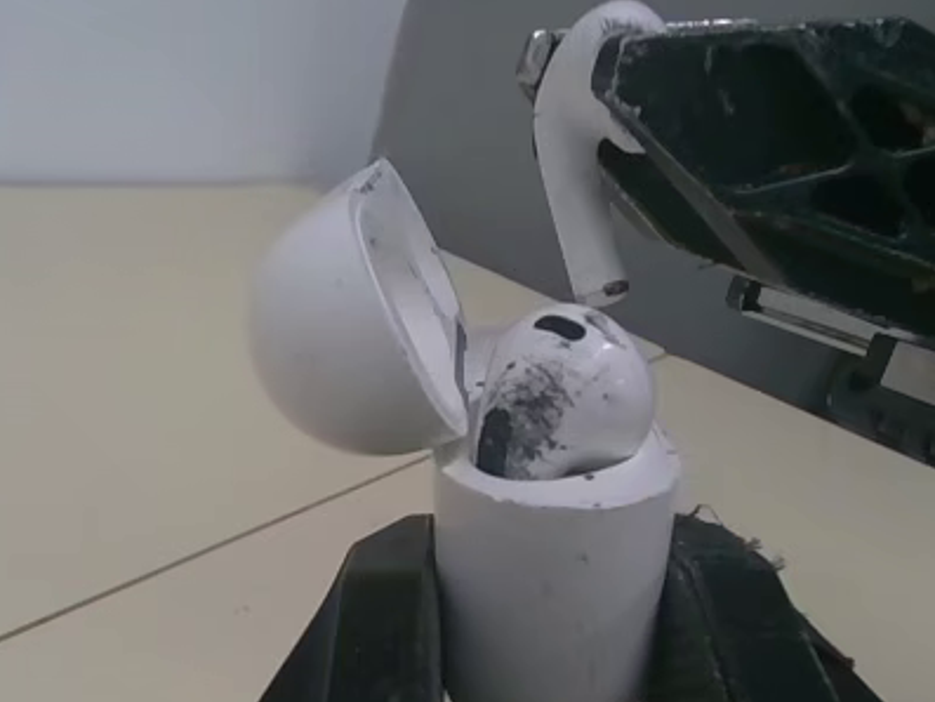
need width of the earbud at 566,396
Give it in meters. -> Probably around 0.014 meters.
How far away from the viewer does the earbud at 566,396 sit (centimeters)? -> 7.1 centimeters, roughly.
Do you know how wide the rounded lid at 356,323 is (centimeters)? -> That'd be about 1.8 centimeters.
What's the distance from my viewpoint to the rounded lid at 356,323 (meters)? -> Its depth is about 0.068 meters.
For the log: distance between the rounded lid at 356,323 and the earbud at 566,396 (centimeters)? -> Close to 1.7 centimeters.
